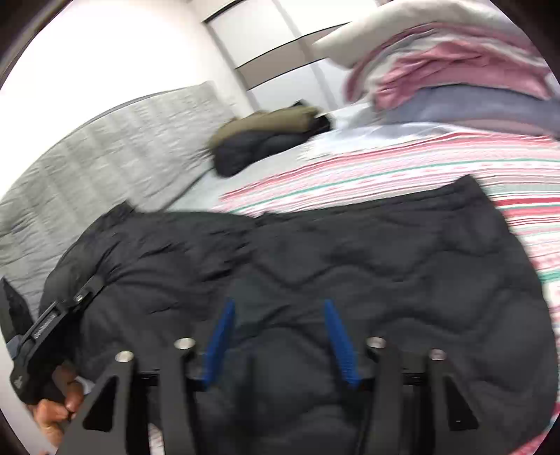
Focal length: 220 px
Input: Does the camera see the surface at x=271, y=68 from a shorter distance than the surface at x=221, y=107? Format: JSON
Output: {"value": false}
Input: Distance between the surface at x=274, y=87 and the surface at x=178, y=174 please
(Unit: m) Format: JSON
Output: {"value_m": 1.48}
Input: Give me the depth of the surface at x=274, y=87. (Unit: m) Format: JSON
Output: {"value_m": 1.71}
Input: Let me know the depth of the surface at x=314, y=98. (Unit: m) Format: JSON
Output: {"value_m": 1.71}
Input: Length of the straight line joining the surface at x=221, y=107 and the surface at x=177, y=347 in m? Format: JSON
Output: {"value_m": 1.60}
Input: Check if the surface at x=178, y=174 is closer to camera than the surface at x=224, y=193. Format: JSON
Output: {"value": false}
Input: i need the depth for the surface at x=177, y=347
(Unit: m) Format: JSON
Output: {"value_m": 0.07}
